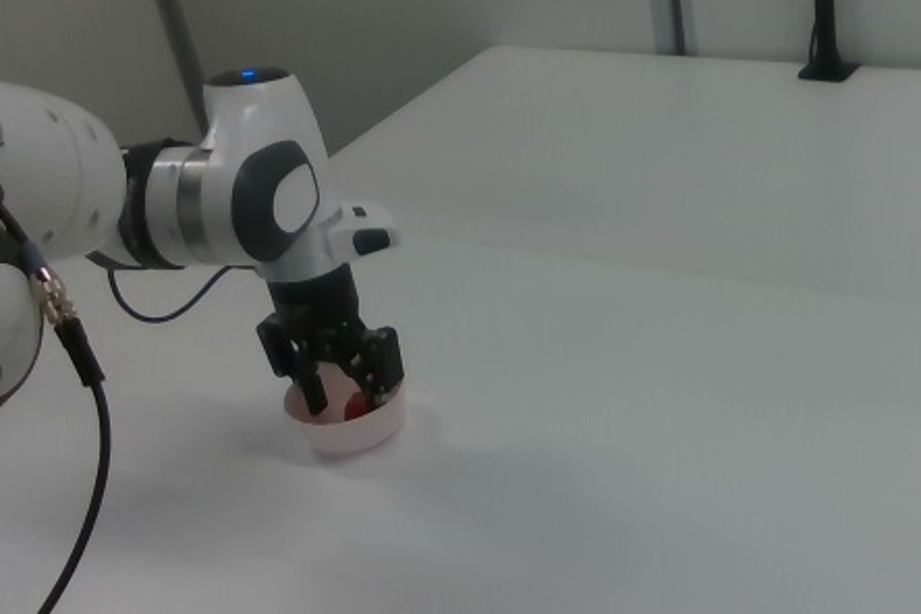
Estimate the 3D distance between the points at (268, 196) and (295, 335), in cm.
23.5
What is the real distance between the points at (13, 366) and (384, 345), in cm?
53.7
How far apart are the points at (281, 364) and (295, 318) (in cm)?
9.9
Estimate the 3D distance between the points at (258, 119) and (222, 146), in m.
0.039
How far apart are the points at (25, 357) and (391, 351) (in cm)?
54.1
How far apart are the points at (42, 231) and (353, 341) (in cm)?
44.0
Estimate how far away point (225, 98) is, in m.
1.021
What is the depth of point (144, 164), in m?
0.996
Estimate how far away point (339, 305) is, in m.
1.146
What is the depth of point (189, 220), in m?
0.978
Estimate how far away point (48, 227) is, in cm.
74.2
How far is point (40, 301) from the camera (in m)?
0.659
